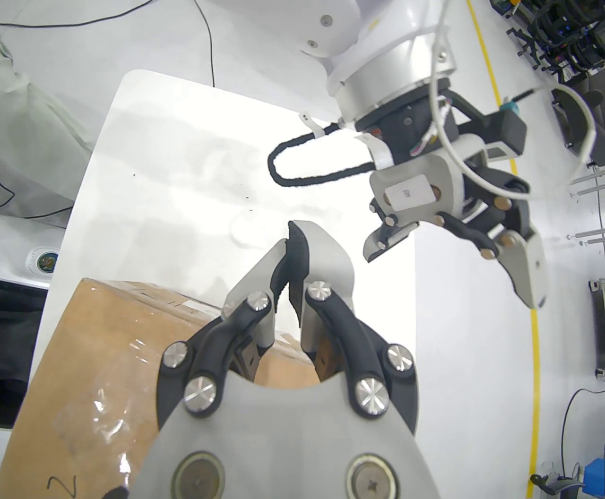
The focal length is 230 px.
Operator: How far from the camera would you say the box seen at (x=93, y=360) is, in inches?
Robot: 6.2 inches.
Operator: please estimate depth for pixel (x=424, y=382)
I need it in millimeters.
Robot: 1097 millimeters.
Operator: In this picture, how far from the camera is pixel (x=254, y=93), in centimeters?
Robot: 109.7 centimeters.
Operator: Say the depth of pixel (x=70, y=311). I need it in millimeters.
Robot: 161 millimeters.
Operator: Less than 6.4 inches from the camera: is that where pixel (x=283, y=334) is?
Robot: Nope.
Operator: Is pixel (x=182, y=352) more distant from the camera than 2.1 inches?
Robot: Yep.
